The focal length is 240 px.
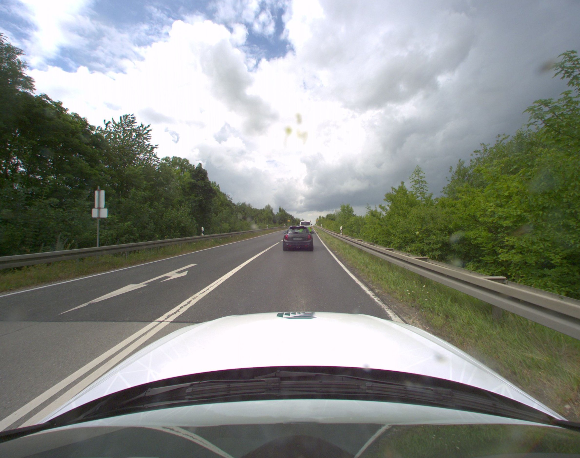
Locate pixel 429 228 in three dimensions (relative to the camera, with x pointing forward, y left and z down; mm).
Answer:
(8299, -4945, -13)

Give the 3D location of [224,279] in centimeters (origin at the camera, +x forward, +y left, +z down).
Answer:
(655, 181, 136)

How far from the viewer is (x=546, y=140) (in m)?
4.11

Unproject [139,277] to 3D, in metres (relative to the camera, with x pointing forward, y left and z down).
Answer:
(7.02, 4.40, 1.39)

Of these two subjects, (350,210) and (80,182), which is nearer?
(80,182)

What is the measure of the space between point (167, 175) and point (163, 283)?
23342mm

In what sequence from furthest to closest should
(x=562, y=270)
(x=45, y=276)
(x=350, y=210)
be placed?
(x=350, y=210) > (x=45, y=276) > (x=562, y=270)

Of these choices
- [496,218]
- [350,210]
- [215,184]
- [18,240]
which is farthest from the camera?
[215,184]

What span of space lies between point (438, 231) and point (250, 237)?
20.9 meters

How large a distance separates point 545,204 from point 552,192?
562 mm

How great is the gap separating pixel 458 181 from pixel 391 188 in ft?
9.80

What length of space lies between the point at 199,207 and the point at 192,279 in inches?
590

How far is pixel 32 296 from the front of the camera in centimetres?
525

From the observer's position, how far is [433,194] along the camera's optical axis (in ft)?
37.1

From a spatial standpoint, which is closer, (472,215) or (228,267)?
(472,215)

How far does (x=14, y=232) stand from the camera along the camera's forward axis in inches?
346

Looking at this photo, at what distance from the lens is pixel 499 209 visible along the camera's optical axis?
4.49 m

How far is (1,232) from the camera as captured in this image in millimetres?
7668

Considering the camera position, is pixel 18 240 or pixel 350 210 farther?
pixel 350 210

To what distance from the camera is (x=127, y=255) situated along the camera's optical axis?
10.1 meters

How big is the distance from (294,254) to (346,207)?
23.8 metres

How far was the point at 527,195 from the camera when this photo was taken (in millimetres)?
3440

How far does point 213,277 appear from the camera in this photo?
22.5ft
